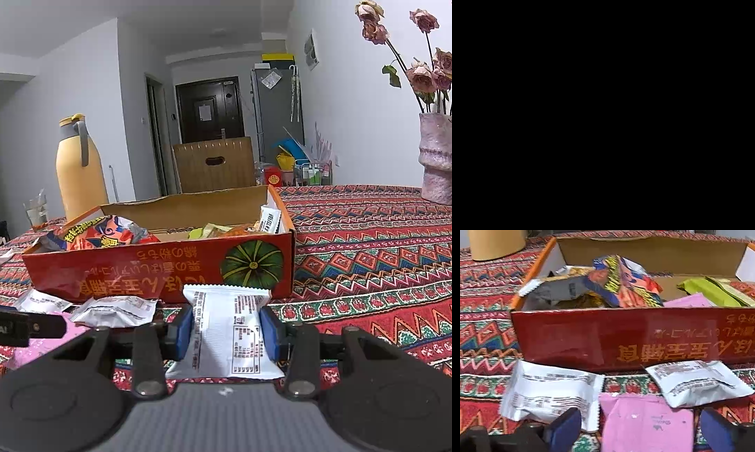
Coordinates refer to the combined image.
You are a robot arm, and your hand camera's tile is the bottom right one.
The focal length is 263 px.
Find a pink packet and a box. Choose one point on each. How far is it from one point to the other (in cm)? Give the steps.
Pink packet: pixel (646, 446), depth ≈ 16.7 cm
Box: pixel (670, 341), depth ≈ 22.8 cm
Gap in the image plane ≈ 7.5 cm
Depth gap = 22.8 − 16.7 = 6.1 cm
Distance = √(gap in the image plane² + depth gap²) = √(7.5² + 6.1²) = 9.7 cm
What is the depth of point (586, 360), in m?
0.230
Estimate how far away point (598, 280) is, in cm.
20.3
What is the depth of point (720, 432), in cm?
11.1
